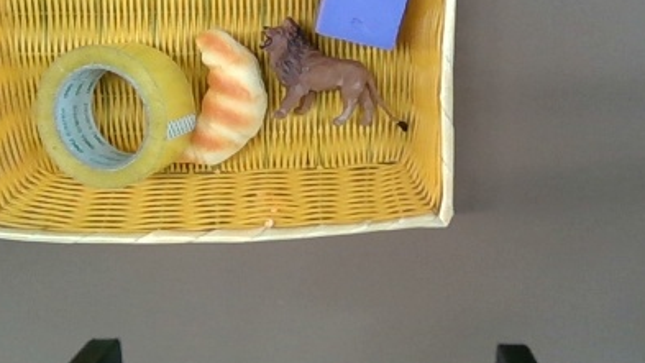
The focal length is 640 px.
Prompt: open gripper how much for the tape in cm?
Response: 12 cm.

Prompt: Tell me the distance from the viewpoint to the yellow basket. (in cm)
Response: 55 cm.

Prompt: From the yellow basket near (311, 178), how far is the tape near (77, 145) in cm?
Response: 19 cm.

